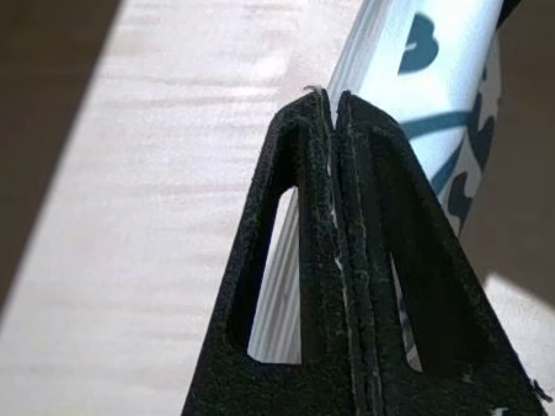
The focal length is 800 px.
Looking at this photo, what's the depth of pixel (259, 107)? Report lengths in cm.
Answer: 30.7 centimeters
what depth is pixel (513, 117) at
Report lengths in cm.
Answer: 28.8 centimeters
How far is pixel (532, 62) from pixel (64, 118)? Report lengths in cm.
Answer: 18.3 centimeters
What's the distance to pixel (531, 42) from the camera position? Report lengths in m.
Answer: 0.300 meters
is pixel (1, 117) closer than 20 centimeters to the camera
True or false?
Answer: false
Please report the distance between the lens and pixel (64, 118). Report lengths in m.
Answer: 0.321 meters
